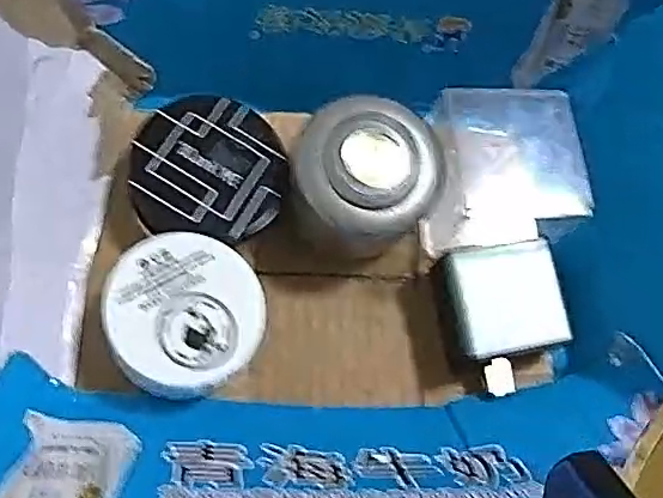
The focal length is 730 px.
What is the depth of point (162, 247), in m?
0.320
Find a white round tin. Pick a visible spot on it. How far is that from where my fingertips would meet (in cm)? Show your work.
Where the fingertips would meet: pixel (239, 433), depth ≈ 13.1 cm
White round tin: pixel (183, 311), depth ≈ 31.2 cm
Forward = object depth − fingertip depth = 31.2 − 13.1 = 18.1 cm
Right of the fingertips ≈ -2.4 cm
Down from the fingertips ≈ -0.5 cm
Total distance = √(forward² + right² + down²) = √(18.1² + (-2.4)² + (-0.5)²) = 18.3 cm
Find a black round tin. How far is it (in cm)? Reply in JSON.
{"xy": [207, 177], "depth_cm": 34.3}
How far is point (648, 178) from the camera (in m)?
0.324
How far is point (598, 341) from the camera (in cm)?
33.6
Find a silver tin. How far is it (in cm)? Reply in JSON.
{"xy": [366, 177], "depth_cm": 32.6}
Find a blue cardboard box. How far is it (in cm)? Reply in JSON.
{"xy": [330, 489], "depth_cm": 26.9}
